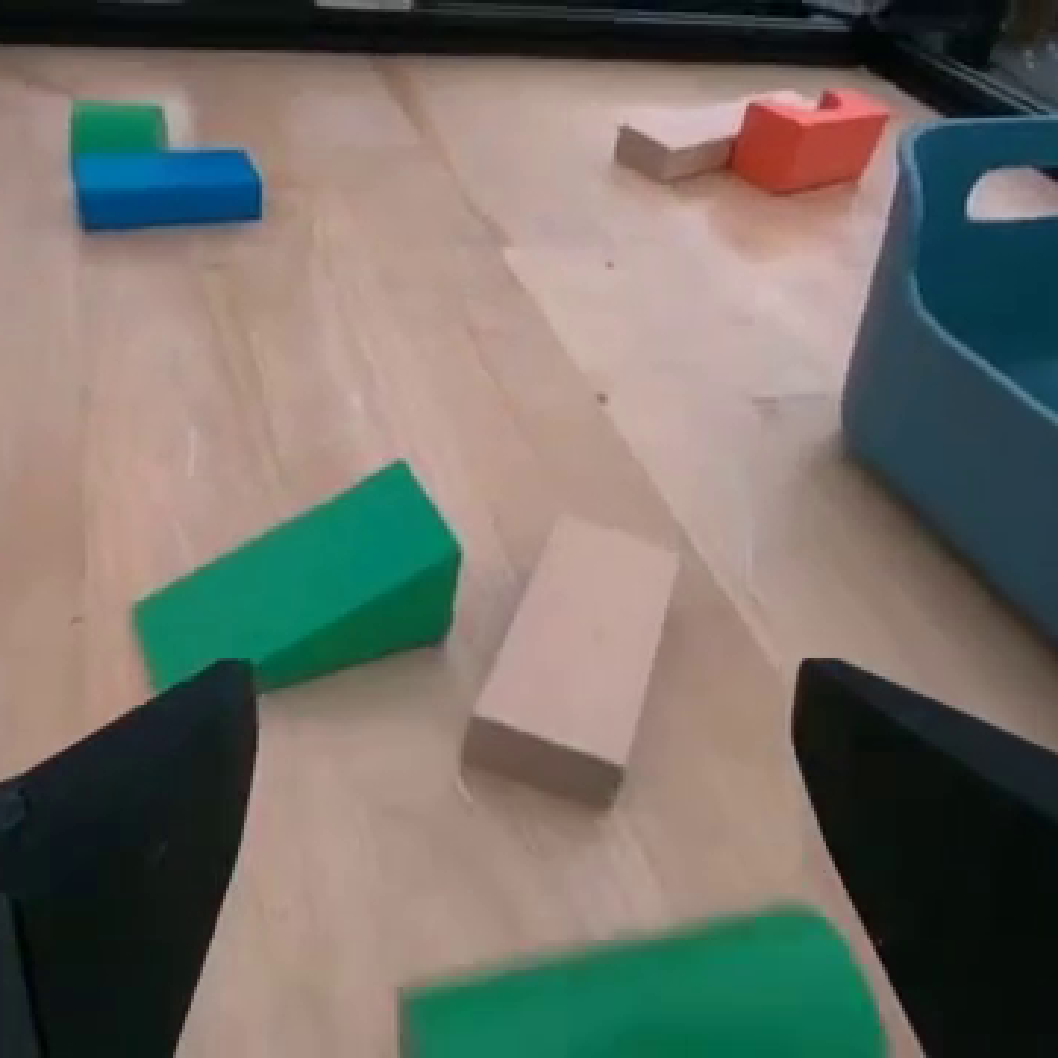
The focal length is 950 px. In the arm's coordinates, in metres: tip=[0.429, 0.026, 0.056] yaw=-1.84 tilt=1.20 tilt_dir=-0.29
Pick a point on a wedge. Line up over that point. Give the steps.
Wedge: pixel (295, 615)
Spot straight below the gripper: (472, 945)
Offset right in the picture ~ -0.034 m
Offset up in the picture ~ 0.056 m
Picture right, in the arm's axes = (cos(yaw), sin(yaw)) = (cos(-1.84), sin(-1.84)) = (-0.266, -0.964)
Picture up, in the arm's axes = (-sin(yaw), cos(yaw)) = (0.964, -0.266)
Move = offset right * picture right + offset up * picture up = -0.034 * (-0.266, -0.964) + 0.056 * (0.964, -0.266) = (0.063, 0.018) m
Target = tip + move = (0.429, 0.026) + (0.063, 0.018) = (0.492, 0.044) m
Distance to move = sqrt(0.063**2 + 0.018**2) = 0.066 m
Already lined up (within 0.02 m)? 0.066 >= 0.02, so no
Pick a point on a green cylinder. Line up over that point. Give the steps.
Green cylinder: pixel (645, 994)
Spot straight below the gripper: (472, 945)
Offset right in the picture ~ 0.020 m
Offset up in the picture ~ -0.017 m
Picture right, in the arm's axes = (cos(yaw), sin(yaw)) = (cos(-1.84), sin(-1.84)) = (-0.266, -0.964)
Picture up, in the arm's axes = (-sin(yaw), cos(yaw)) = (0.964, -0.266)
Move = offset right * picture right + offset up * picture up = 0.020 * (-0.266, -0.964) + (-0.017) * (0.964, -0.266) = (-0.022, -0.015) m
Target = tip + move = (0.429, 0.026) + (-0.022, -0.015) = (0.407, 0.011) m
Distance to move = sqrt((-0.022)**2 + (-0.015)**2) = 0.027 m
Already lined up (within 0.02 m)? 0.027 >= 0.02, so no
